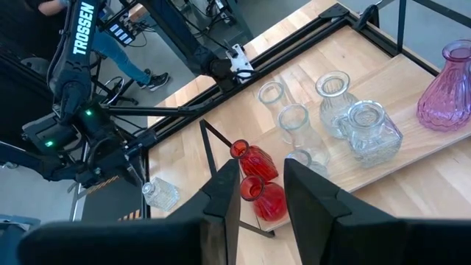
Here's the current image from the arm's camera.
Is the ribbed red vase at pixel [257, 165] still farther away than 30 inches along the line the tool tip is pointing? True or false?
false
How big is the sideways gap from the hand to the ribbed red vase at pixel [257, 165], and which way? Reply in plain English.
The horizontal offset in the image from the tool tip to the ribbed red vase at pixel [257, 165] is 3.1 centimetres right.
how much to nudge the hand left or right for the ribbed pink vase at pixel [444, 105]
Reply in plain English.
With respect to the gripper tips, the lateral displacement of the ribbed pink vase at pixel [444, 105] is 29.3 centimetres right.
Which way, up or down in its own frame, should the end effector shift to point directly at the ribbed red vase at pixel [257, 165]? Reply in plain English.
To aim directly at the ribbed red vase at pixel [257, 165], the end effector must shift, in its own frame, down.
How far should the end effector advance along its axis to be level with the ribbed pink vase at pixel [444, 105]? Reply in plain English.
Along the tool axis, the ribbed pink vase at pixel [444, 105] sits beyond the tool tip by 24.0 centimetres.
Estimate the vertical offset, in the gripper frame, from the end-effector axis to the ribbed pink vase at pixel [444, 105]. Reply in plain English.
The up/down move of the end effector in its own frame that lines it up with the ribbed pink vase at pixel [444, 105] is 3.0 centimetres down.
